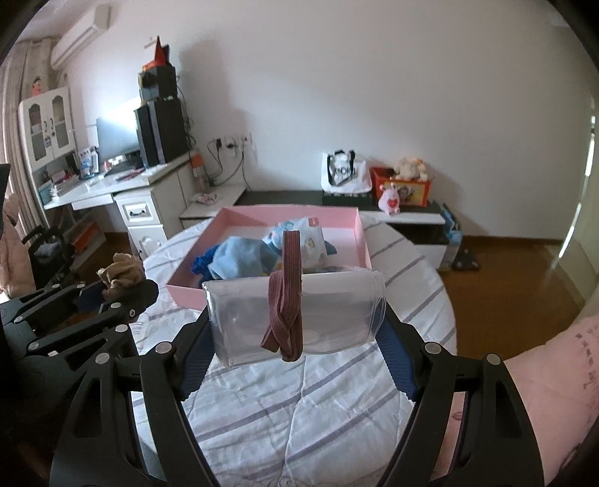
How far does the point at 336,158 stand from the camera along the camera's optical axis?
1.257 metres

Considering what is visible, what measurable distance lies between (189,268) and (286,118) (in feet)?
3.892

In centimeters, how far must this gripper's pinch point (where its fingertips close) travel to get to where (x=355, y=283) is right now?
4.6

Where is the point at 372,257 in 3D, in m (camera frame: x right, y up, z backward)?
(0.134, -0.029, -0.392)

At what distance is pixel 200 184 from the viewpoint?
139.2 cm

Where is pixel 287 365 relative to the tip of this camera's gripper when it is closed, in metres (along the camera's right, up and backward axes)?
(-0.011, -0.105, -0.108)

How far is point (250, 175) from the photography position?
1.465 meters

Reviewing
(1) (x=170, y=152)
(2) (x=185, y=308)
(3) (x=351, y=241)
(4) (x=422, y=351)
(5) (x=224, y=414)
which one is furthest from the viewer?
(1) (x=170, y=152)

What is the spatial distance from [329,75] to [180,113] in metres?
0.932

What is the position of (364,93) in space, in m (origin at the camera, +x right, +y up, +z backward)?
(0.396, 0.868, -1.115)

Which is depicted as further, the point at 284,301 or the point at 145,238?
the point at 145,238

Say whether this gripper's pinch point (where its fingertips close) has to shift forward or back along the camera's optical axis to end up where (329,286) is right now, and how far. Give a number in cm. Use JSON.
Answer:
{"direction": "back", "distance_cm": 3.6}

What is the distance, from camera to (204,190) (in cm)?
141.9

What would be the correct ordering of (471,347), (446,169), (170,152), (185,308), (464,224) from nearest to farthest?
(185,308)
(471,347)
(170,152)
(446,169)
(464,224)

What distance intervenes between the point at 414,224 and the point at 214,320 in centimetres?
127.5

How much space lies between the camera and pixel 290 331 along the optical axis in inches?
3.32

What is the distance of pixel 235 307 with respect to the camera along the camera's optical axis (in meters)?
0.087

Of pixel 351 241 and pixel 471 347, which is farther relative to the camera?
pixel 471 347

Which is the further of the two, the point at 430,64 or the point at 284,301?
the point at 430,64

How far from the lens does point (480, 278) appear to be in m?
1.275

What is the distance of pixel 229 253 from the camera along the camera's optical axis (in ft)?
0.930

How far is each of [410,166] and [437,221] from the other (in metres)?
0.356

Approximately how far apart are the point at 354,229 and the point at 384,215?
80.9 centimetres

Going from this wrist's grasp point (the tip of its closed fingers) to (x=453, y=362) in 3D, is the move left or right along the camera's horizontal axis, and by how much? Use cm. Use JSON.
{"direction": "right", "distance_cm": 5.3}

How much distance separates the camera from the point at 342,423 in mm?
175

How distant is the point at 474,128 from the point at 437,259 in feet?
3.186

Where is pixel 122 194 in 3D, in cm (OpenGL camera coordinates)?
(-94.1, 25.2, -97.6)
